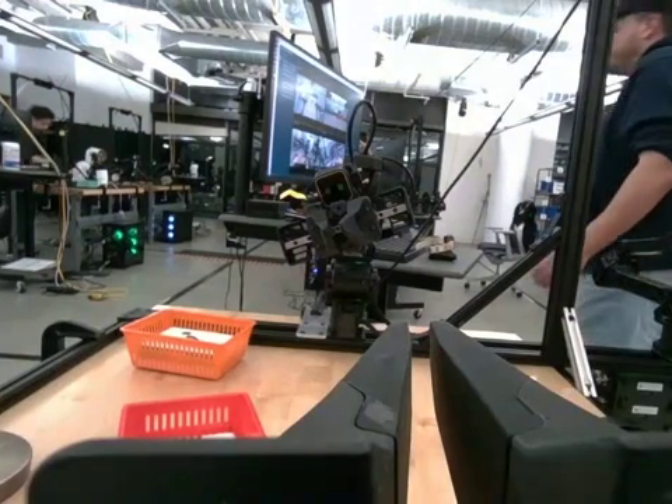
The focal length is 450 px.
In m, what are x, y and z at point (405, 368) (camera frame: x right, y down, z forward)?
(0.012, 0.021, 0.080)

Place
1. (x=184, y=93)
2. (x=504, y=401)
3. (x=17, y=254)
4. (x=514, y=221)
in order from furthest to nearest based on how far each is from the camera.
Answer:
(x=184, y=93) > (x=514, y=221) > (x=17, y=254) > (x=504, y=401)

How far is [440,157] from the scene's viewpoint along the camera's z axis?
4.655 metres

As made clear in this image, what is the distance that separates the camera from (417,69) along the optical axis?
4.573 m

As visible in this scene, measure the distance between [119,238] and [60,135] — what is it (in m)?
0.936

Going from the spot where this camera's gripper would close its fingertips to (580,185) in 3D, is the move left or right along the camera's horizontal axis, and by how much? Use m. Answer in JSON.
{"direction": "right", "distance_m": 0.370}

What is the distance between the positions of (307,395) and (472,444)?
0.540 metres

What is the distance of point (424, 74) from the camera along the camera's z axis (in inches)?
180.76

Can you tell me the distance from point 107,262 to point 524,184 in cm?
400.9

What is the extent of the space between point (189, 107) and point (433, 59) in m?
2.719

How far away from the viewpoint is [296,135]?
1.456m

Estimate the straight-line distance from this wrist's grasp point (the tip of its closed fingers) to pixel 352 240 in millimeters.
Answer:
466

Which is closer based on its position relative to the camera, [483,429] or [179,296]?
[483,429]

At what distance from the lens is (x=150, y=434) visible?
1.369 feet

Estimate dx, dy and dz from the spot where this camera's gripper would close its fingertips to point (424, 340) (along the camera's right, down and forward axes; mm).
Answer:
(131, 129, 644)

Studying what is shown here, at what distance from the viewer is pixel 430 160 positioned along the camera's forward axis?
15.683ft

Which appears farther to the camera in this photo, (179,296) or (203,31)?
(203,31)

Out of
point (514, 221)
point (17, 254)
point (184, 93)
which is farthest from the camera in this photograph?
point (184, 93)

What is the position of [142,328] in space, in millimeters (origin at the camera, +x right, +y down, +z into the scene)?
(-277, 110, 675)

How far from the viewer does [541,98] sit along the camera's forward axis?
434.5 centimetres

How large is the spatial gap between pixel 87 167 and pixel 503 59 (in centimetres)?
388.4

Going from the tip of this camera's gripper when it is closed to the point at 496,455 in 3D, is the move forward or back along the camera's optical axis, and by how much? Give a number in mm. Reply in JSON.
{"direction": "back", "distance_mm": 46}

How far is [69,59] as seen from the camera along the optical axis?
16.011ft

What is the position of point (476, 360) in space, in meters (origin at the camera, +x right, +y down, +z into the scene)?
(0.026, 0.020, 0.080)

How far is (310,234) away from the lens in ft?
2.003

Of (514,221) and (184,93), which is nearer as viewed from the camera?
(514,221)

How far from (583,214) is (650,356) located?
1.002 ft
